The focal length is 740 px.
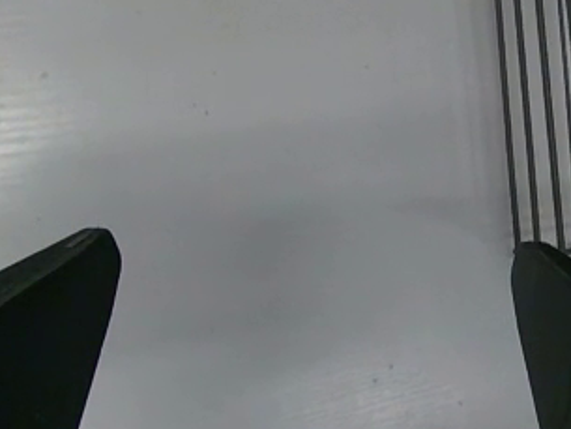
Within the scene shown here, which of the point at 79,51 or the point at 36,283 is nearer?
the point at 36,283

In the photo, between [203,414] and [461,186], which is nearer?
[203,414]

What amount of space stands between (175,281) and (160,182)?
0.159 ft

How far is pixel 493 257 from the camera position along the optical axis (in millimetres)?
417

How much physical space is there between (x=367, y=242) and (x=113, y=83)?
15.3 cm

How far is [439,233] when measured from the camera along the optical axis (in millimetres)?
406

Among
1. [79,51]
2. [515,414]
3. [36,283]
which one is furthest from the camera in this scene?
[515,414]

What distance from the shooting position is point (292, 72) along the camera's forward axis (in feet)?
1.228

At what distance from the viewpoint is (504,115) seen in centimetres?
41.4

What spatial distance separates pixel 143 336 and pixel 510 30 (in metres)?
0.261

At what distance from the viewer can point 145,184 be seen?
35.5 centimetres

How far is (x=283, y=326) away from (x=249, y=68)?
0.433ft

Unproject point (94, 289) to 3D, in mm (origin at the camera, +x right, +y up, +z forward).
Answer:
(-36, -14, 144)

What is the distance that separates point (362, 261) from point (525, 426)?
0.481ft

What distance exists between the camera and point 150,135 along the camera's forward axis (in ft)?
1.165

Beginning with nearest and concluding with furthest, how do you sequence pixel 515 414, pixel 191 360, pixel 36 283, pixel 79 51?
1. pixel 36 283
2. pixel 79 51
3. pixel 191 360
4. pixel 515 414

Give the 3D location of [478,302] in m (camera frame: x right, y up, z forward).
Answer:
(0.110, -0.050, 0.416)

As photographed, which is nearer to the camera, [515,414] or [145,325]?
[145,325]

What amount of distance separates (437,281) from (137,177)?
172mm

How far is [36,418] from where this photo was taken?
0.392ft

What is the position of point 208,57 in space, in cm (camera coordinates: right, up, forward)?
(-3.7, 7.7, 36.1)

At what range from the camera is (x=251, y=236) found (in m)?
0.373

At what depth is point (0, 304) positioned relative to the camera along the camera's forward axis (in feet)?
0.349
